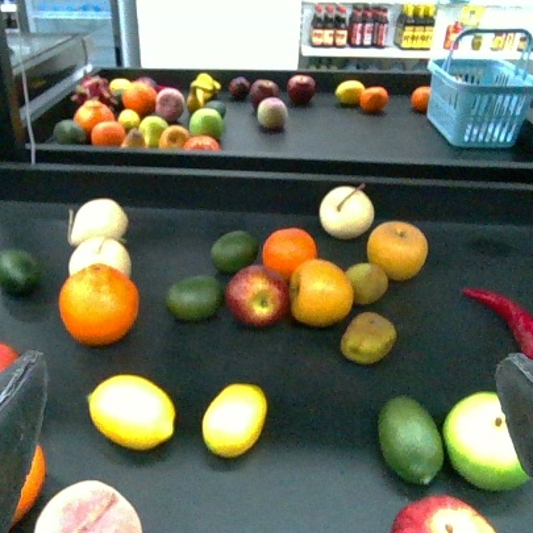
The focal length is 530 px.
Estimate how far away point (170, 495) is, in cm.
48.6
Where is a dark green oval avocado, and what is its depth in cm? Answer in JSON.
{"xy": [409, 438], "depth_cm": 48.6}
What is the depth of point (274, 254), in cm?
76.1
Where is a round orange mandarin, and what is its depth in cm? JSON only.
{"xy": [100, 305], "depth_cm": 62.3}
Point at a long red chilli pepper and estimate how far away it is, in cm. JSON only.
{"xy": [508, 317], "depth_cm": 69.3}
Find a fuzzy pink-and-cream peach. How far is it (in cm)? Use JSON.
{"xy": [87, 527], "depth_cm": 38.3}
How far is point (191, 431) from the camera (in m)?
0.552
